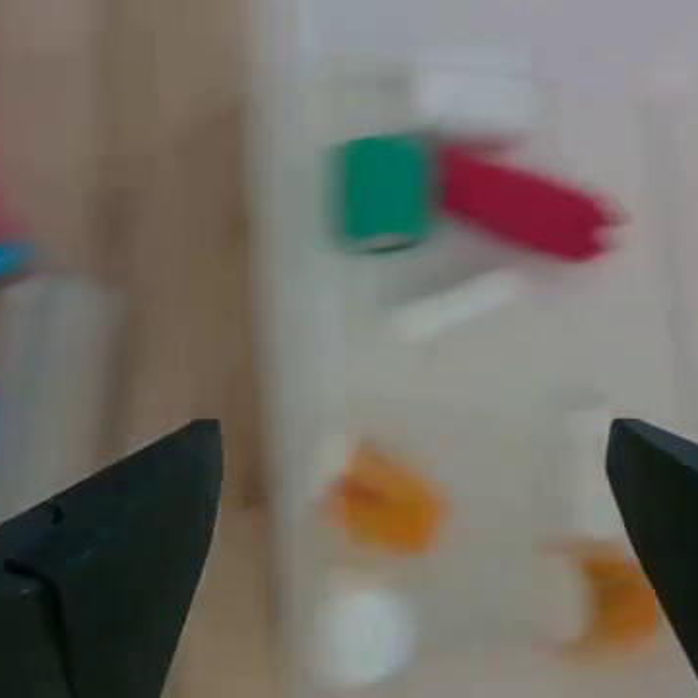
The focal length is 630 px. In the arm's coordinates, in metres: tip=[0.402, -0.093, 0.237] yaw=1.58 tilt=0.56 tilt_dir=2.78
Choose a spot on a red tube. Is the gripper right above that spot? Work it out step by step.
Red tube: at (522, 202)
Where the gripper would land: (293, 449)
Error right in the image ~ 0.121 m
Error up in the image ~ 0.138 m
Image right, in the arm's axes = (cos(yaw), sin(yaw)) = (cos(1.58), sin(1.58)) = (-0.009, 1.000)
Image up, in the arm's axes = (-sin(yaw), cos(yaw)) = (-1.000, -0.009)
Move = error right * image right + error up * image up = 0.121 * (-0.009, 1.000) + 0.138 * (-1.000, -0.009) = (-0.139, 0.120) m
Goal = tip + move = (0.402, -0.093) + (-0.139, 0.120) = (0.263, 0.027) m
Length of the move = sqrt((-0.139)**2 + 0.120**2) = 0.184 m
Lined up (within 0.02 m)? 0.184 >= 0.02, so no
